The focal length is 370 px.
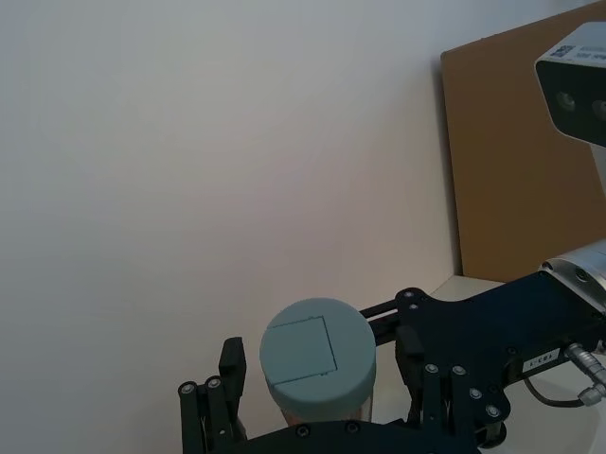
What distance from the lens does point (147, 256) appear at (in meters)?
0.429

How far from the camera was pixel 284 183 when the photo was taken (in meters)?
0.560

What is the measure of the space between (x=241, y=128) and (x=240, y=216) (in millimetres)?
119

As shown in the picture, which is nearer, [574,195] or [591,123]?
[591,123]

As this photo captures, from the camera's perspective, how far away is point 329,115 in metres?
0.614

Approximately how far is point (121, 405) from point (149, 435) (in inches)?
2.18

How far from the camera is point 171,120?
0.441m

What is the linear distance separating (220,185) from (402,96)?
0.453 meters

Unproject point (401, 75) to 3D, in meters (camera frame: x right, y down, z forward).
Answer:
(0.193, -0.293, 0.742)

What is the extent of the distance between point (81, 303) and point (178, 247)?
0.117 metres

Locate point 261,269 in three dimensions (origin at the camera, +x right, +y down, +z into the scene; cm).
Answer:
(-6.2, 6.9, 53.9)

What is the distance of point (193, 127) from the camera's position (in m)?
0.460

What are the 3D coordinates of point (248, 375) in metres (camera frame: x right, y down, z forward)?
(-0.079, 0.217, 0.525)

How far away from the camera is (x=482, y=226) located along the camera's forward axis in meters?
0.849

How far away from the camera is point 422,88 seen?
803 millimetres

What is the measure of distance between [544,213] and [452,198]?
0.704 ft

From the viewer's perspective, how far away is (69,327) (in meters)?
0.378

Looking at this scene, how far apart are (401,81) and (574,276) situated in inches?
24.42

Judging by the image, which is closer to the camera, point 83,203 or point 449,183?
point 83,203

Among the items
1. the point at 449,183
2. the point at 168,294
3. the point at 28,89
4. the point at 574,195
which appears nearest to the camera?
the point at 28,89

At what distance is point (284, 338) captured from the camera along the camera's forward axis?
0.550ft

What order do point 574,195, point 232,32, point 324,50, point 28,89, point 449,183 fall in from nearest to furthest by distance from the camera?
point 28,89, point 232,32, point 324,50, point 574,195, point 449,183

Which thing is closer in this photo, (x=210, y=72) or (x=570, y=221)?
(x=210, y=72)
